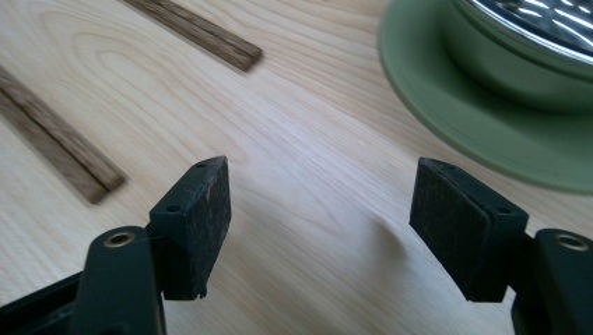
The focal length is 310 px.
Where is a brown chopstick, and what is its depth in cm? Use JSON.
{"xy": [73, 155], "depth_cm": 12.7}
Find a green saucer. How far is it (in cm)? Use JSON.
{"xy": [532, 143], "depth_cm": 13.1}
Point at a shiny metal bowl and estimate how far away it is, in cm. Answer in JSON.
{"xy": [519, 41], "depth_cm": 10.4}
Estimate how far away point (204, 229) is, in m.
0.075
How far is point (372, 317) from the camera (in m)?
0.100
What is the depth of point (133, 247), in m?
0.060
